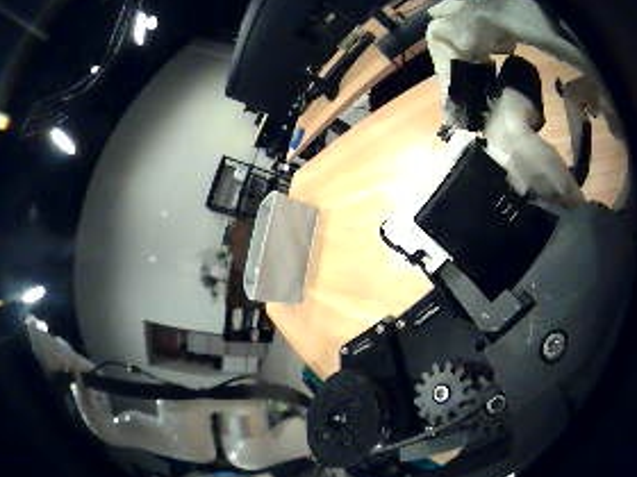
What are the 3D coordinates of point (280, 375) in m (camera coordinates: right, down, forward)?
(-0.558, 2.054, 2.124)

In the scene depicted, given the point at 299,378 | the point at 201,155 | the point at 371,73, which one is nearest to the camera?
the point at 371,73

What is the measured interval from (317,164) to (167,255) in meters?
2.730

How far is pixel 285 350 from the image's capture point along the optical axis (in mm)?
2165

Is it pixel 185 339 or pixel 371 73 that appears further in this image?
pixel 185 339

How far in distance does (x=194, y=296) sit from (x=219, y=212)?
138.1 cm

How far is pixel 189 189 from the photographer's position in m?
2.253

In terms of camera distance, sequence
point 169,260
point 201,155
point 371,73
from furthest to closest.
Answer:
point 201,155
point 169,260
point 371,73

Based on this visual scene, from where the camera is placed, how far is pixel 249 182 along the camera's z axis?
2.746 meters

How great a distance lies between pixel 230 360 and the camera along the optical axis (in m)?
2.552

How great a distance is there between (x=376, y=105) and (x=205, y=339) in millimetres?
3531

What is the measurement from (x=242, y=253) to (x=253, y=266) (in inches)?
73.10

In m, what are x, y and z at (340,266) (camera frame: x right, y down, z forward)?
(0.053, 0.071, 0.419)

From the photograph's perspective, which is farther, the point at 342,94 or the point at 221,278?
the point at 221,278

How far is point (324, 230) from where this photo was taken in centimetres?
51.8

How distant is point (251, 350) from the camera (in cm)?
260.0

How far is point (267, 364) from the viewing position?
2622mm

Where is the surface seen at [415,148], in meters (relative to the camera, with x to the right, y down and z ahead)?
(0.193, -0.176, 0.283)

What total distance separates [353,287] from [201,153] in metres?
3.216

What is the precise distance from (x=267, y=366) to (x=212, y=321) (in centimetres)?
126.1

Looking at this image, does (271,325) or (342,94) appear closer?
(342,94)

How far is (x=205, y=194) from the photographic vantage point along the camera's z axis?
7.832 feet

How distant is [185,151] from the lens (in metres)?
2.176
